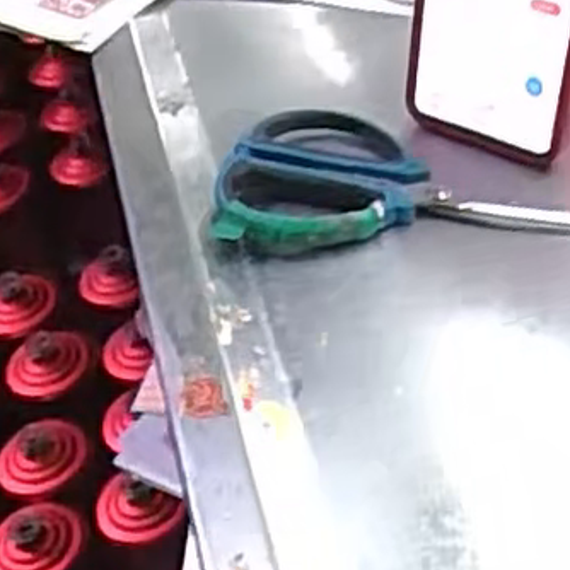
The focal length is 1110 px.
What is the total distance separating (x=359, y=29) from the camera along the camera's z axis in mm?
632

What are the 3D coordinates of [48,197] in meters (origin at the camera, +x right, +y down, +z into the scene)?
(-0.259, -0.097, 1.258)

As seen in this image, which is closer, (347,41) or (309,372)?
(309,372)

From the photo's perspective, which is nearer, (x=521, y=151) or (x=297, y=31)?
(x=521, y=151)

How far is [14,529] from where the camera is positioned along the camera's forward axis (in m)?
0.381

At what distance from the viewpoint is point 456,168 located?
1.687ft

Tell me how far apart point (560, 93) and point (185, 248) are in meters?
0.177

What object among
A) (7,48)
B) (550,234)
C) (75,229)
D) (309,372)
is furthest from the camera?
(7,48)

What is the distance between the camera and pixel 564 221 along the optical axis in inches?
18.56

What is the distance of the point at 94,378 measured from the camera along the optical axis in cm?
103.7

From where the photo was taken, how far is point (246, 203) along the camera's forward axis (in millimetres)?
487

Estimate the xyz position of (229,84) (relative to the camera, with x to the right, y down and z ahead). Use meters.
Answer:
(-0.033, -0.120, 0.672)

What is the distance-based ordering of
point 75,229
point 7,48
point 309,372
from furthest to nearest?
point 7,48
point 75,229
point 309,372

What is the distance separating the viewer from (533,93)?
1.612ft

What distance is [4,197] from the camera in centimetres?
126.1

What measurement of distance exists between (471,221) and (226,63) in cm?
24.2

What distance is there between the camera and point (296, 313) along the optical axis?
0.447m

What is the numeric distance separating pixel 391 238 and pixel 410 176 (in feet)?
0.114

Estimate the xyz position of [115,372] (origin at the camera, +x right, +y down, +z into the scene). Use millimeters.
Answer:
(-154, 80, 1035)

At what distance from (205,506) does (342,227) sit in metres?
0.144

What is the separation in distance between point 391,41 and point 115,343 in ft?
1.626

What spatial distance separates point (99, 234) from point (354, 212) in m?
0.766

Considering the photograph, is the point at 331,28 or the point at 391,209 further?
the point at 331,28
